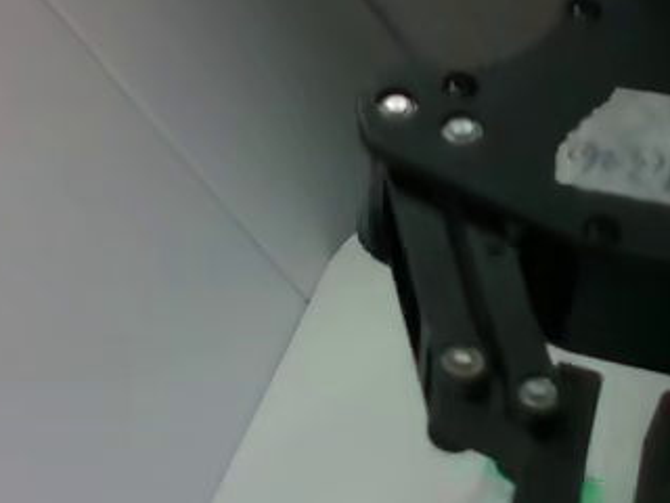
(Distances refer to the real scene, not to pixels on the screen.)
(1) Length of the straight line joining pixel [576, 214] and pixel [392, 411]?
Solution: approx 40.9 cm
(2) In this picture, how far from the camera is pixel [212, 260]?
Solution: Close to 74.4 cm.
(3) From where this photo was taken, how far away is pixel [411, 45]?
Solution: It's 109.2 cm away.
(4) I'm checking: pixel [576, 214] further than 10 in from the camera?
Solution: no
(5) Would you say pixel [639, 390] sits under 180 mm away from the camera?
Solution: no
